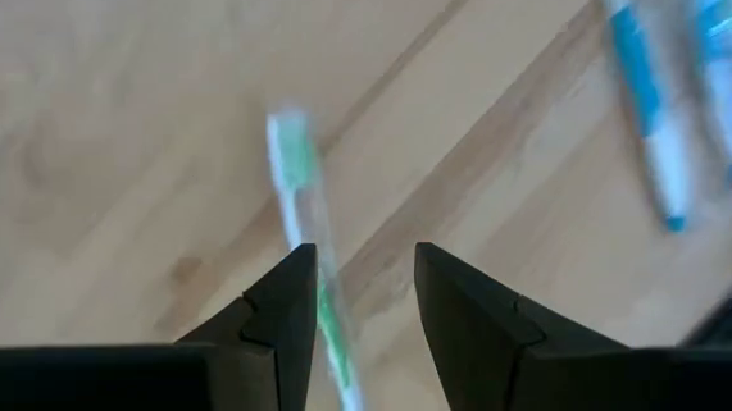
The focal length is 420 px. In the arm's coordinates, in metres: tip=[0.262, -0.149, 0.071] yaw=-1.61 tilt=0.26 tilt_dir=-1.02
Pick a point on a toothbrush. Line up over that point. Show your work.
Toothbrush: pixel (291, 150)
Spot straight below the gripper: (310, 192)
Offset right in the picture ≈ -0.009 m
Offset up in the picture ≈ 0.019 m
Picture right, in the arm's axes = (cos(yaw), sin(yaw)) = (cos(-1.61), sin(-1.61)) = (-0.039, -0.999)
Picture up, in the arm's axes = (-sin(yaw), cos(yaw)) = (0.999, -0.039)
Move = offset right * picture right + offset up * picture up = -0.009 * (-0.039, -0.999) + 0.019 * (0.999, -0.039) = (0.019, 0.008) m
Goal = tip + move = (0.262, -0.149) + (0.019, 0.008) = (0.281, -0.141) m
Length of the move = sqrt(0.019^2 + 0.008^2) = 0.021 m
Lined up already (within 0.02 m)? 0.021 >= 0.02, so no
